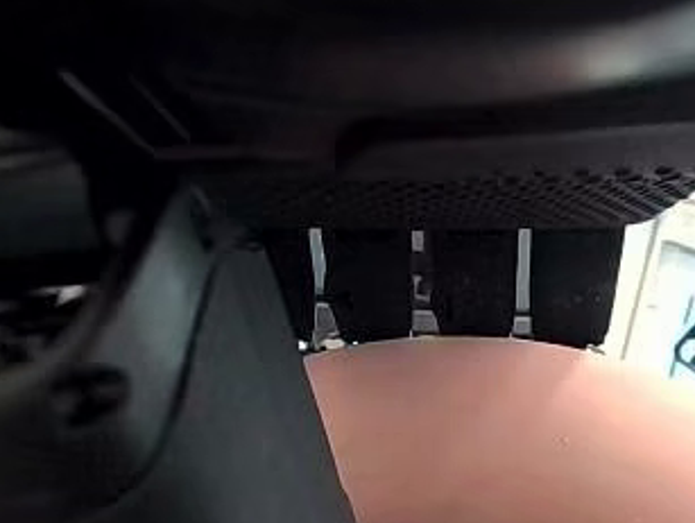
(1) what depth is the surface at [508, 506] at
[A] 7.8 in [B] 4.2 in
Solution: [B]
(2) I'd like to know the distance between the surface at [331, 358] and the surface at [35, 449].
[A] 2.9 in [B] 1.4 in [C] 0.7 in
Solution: [A]
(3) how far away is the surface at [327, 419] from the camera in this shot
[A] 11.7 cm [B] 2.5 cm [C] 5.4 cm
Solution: [A]
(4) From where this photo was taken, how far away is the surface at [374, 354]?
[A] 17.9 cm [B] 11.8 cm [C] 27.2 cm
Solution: [B]
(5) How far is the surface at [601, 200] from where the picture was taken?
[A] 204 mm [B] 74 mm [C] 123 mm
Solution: [B]
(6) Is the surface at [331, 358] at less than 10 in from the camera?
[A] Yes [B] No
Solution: [A]
